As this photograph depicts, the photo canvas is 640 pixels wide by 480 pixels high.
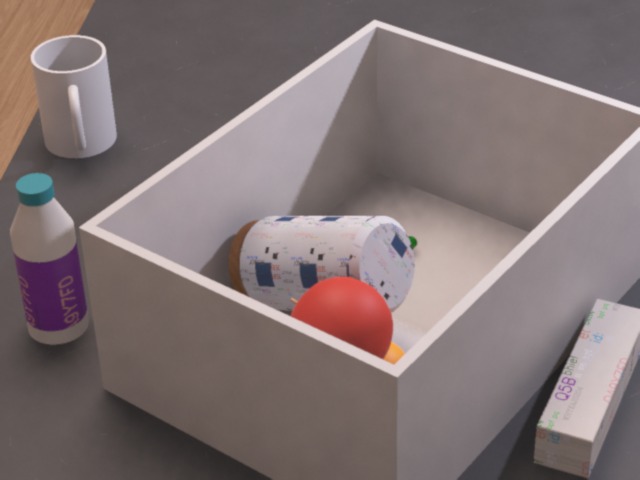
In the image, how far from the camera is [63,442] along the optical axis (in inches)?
48.09

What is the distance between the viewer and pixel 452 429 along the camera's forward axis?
113.5 centimetres

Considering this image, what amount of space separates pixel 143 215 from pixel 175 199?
0.128ft

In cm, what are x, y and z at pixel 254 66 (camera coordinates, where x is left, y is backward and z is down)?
(7.4, -169.1, -19.5)

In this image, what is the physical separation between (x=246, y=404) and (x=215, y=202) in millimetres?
216

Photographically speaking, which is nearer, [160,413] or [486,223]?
[160,413]

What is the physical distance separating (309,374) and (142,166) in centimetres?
51.7

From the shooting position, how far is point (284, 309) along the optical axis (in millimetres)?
1307

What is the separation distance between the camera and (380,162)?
1501mm

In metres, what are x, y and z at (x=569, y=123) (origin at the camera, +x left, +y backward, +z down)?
(-0.221, -1.329, -0.103)

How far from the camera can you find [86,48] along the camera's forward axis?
1.554 m

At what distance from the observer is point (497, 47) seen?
5.613ft

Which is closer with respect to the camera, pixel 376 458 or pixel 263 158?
pixel 376 458

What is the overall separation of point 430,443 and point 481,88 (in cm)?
39.5

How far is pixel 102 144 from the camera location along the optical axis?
1556 mm

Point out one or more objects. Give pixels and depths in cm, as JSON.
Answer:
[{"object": "bottle", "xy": [47, 264], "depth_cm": 126.6}, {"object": "jar", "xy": [319, 253], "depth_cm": 123.8}]

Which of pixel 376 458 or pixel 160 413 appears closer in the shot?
pixel 376 458

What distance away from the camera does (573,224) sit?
3.905 ft
